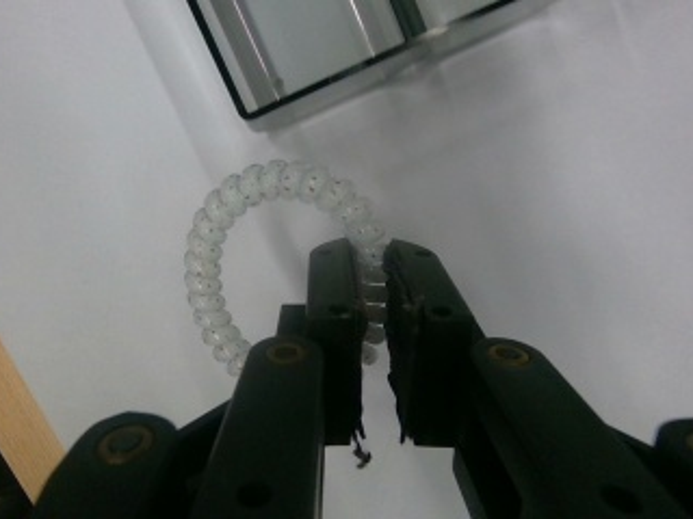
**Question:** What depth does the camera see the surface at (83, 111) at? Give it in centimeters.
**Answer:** Around 15.8 centimeters.

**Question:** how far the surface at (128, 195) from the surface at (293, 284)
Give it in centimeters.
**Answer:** Around 6.7 centimeters.

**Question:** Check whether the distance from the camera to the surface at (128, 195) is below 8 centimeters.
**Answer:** No.

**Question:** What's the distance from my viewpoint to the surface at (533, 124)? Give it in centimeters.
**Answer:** Around 17.9 centimeters.

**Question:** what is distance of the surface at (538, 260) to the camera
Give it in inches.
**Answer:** Around 7.4 inches.

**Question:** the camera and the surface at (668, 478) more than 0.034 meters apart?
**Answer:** Yes.

